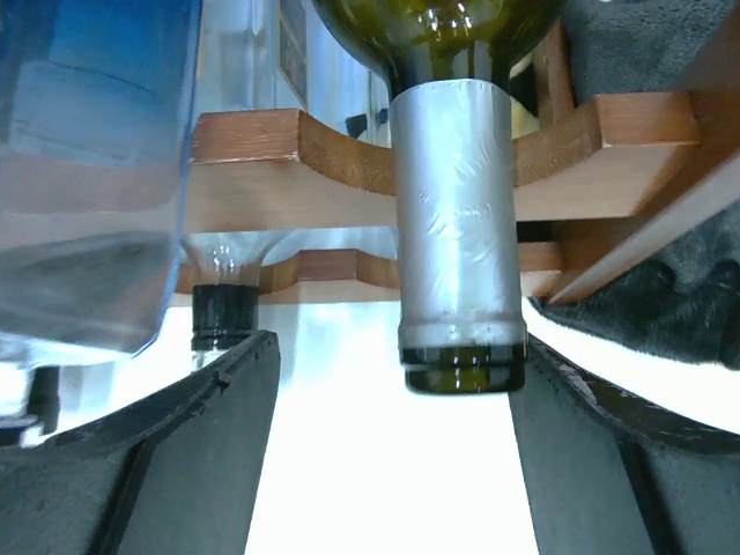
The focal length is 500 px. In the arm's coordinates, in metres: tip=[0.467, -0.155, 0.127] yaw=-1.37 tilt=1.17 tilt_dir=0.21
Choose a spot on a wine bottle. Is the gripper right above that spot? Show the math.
Wine bottle: at (442, 46)
Going straight down, the gripper lands at: (391, 341)
Error right in the image ≈ 0.015 m
Error up in the image ≈ 0.057 m
Image right, in the arm's axes = (cos(yaw), sin(yaw)) = (cos(-1.37), sin(-1.37)) = (0.199, -0.980)
Image up, in the arm's axes = (-sin(yaw), cos(yaw)) = (0.980, 0.199)
Move = error right × image right + error up × image up = 0.015 × (0.199, -0.980) + 0.057 × (0.980, 0.199) = (0.059, -0.003) m
New position = tip + move = (0.467, -0.155) + (0.059, -0.003) = (0.526, -0.158) m
Length of the move = √(0.059² + (-0.003)²) = 0.059 m
Lined up (within 0.02 m)? 0.059 ≥ 0.02, so no
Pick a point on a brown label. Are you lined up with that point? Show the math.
Brown label: at (293, 28)
Going straight down, the gripper lands at: (391, 341)
Error right in the image ≈ -0.048 m
Error up in the image ≈ 0.161 m
Image right, in the arm's axes = (cos(yaw), sin(yaw)) = (cos(-1.37), sin(-1.37)) = (0.199, -0.980)
Image up, in the arm's axes = (-sin(yaw), cos(yaw)) = (0.980, 0.199)
Move = error right × image right + error up × image up = -0.048 × (0.199, -0.980) + 0.161 × (0.980, 0.199) = (0.148, 0.079) m
New position = tip + move = (0.467, -0.155) + (0.148, 0.079) = (0.615, -0.076) m
Length of the move = √(0.148² + 0.079²) = 0.168 m
Lined up (within 0.02 m)? 0.168 ≥ 0.02, so no
